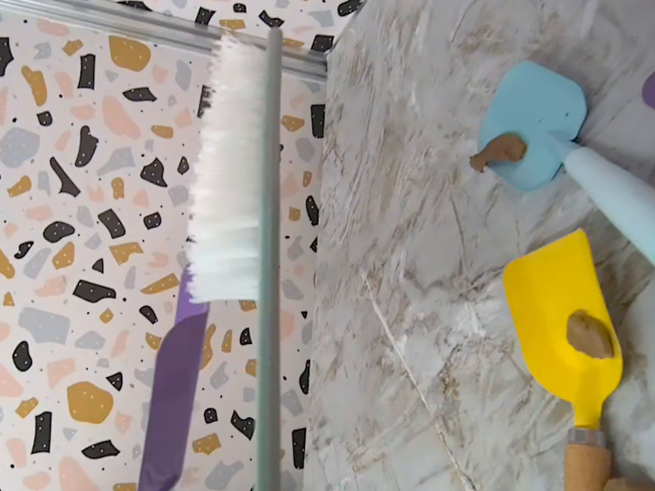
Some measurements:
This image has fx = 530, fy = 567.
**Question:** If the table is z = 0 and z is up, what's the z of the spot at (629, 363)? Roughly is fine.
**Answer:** 0 millimeters

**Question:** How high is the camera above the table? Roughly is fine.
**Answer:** 263 millimeters

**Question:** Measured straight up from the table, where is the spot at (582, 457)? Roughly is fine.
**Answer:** 20 millimeters

